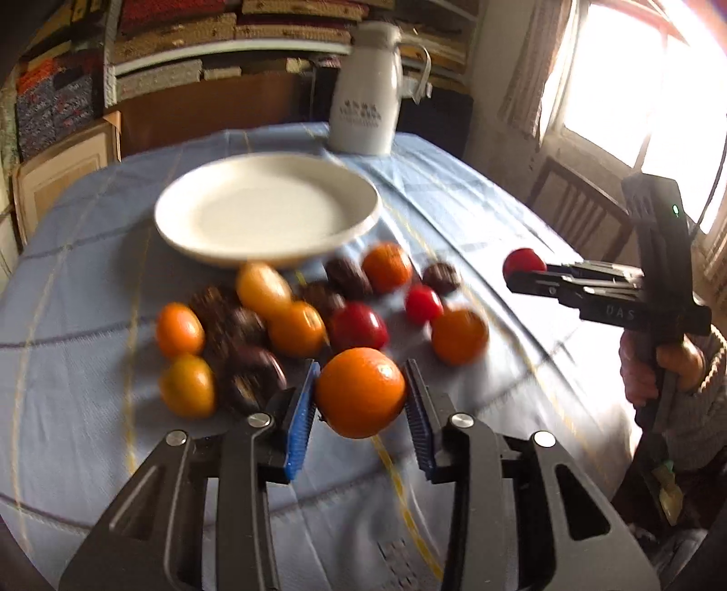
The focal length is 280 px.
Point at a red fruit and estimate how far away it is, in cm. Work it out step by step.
Location: (422, 304)
Edge pixels: (405, 311), (438, 296)
Size in pixels = sqrt((438 - 405)^2 + (311 - 296)^2) = 36 px
Actual size ≈ 3.0 cm
Depth = focal length * actual size / size in pixels = 280 * 3.0 / 36 = 23.3 cm
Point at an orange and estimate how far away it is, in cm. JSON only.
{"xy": [359, 388], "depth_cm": 9.0}
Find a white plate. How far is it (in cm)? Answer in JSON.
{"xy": [281, 210], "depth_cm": 31.3}
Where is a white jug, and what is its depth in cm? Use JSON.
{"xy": [369, 91], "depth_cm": 42.7}
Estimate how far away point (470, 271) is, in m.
0.299
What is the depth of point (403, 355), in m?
0.206
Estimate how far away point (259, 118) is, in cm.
99.8
